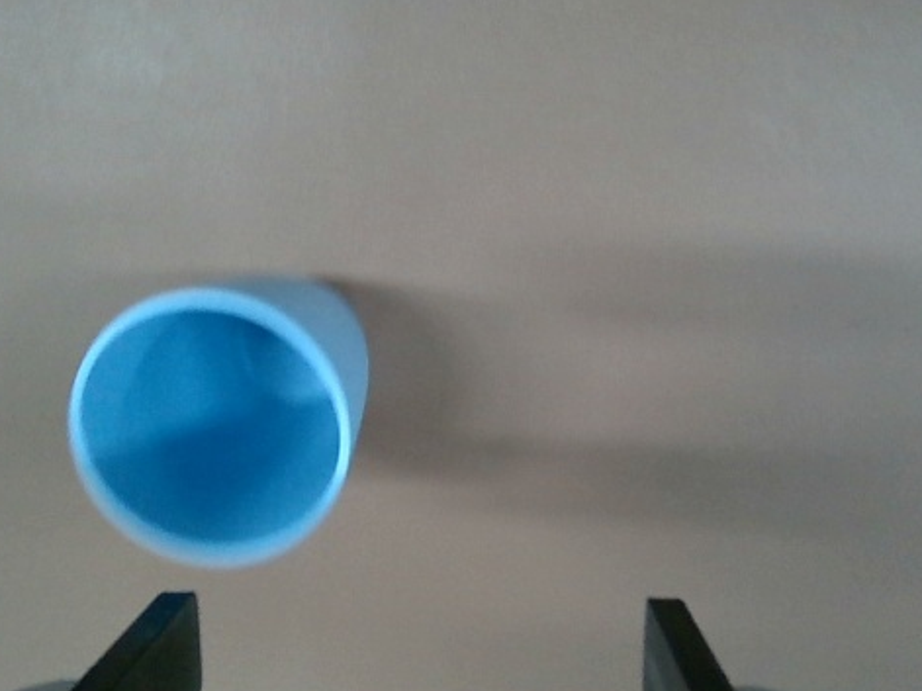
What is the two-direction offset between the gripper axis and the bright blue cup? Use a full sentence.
To line the gripper up with the bright blue cup, it should move 3.4 inches left and 0.9 inches up.
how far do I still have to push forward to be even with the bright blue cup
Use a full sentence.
Moving straight along its axis, the tool tip reaches the level of the bright blue cup after 5.0 inches.
